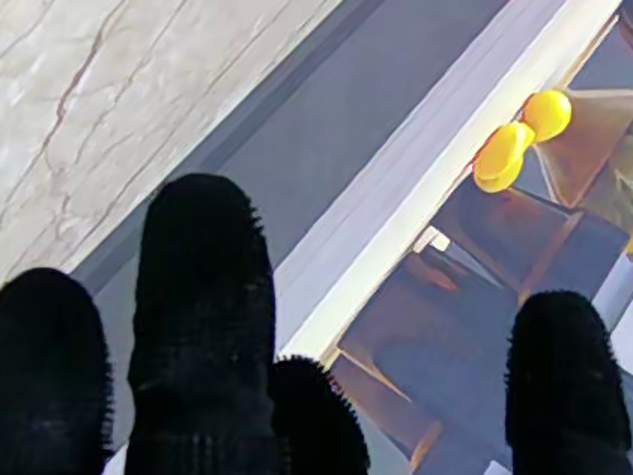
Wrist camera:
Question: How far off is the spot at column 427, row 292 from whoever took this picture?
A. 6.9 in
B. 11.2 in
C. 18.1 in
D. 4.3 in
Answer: C

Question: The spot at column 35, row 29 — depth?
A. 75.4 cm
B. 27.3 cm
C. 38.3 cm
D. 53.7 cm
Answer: B

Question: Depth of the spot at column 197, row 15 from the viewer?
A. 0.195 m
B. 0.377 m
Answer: B

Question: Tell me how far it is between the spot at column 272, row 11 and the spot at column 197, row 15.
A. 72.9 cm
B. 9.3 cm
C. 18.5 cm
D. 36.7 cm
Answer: B

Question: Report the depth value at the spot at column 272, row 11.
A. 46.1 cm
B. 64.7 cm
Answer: A

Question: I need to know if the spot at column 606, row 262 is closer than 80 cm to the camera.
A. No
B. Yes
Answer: B

